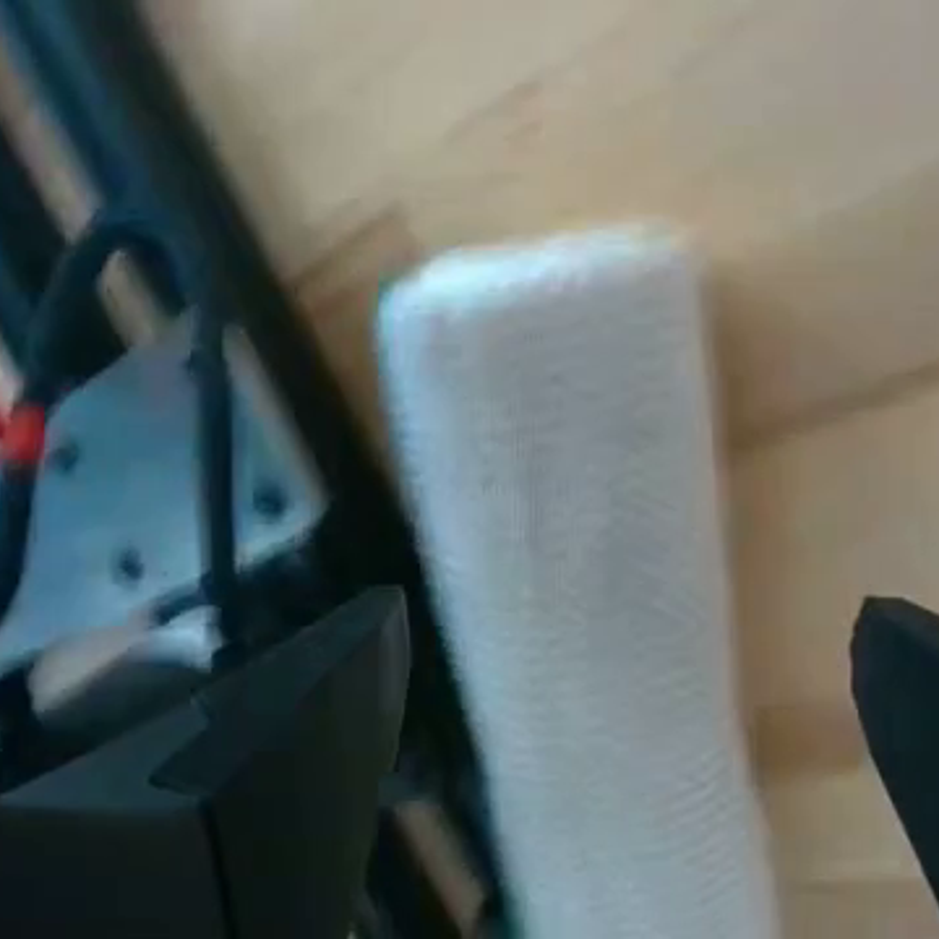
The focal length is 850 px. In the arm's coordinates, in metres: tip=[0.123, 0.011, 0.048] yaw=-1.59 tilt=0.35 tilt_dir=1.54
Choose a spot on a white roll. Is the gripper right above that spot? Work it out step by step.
White roll: at (629, 700)
Spot straight below the gripper: (712, 480)
Error right in the picture: about -0.006 m
Error up in the picture: about -0.028 m
Picture right, in the arm's axes = (cos(yaw), sin(yaw)) = (cos(-1.59), sin(-1.59)) = (-0.019, -1.000)
Picture up, in the arm's axes = (-sin(yaw), cos(yaw)) = (1.000, -0.019)
Move = error right * picture right + error up * picture up = -0.006 * (-0.019, -1.000) + (-0.028) * (1.000, -0.019) = (-0.028, 0.007) m
Goal = tip + move = (0.123, 0.011) + (-0.028, 0.007) = (0.095, 0.018) m
Distance to move = sqrt((-0.028)^2 + 0.007^2) = 0.029 m
Lined up (within 0.02 m)? 0.029 >= 0.02, so no
